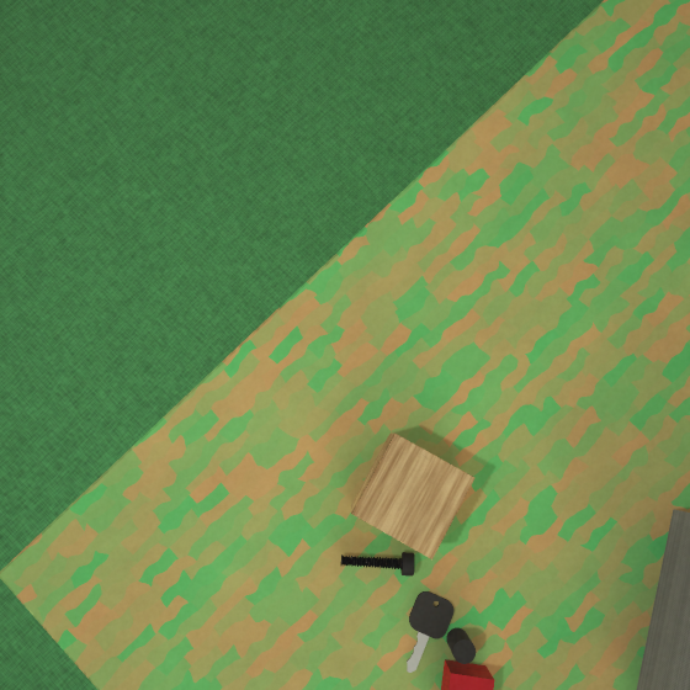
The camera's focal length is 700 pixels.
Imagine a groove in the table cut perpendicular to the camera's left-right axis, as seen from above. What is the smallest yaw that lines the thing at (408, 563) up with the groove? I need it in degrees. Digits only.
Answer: 86
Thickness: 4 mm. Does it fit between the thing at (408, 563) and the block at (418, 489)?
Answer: Yes
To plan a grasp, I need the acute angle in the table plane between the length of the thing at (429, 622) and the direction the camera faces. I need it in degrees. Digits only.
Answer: 24
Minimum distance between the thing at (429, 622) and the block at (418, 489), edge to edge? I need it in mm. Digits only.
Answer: 30
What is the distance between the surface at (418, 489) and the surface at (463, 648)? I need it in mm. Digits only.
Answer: 110
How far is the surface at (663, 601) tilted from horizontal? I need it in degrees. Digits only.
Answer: 90
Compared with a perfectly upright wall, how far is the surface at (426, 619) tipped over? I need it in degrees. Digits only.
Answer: 90
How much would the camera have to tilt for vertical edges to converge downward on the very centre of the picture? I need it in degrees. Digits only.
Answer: 7
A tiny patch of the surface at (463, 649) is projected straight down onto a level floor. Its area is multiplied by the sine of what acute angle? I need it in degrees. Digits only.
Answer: 90
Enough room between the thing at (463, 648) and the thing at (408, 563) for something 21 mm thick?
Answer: Yes
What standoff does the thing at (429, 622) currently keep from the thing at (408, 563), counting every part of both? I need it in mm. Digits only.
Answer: 15
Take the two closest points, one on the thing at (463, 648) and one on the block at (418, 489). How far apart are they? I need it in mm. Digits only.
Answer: 58
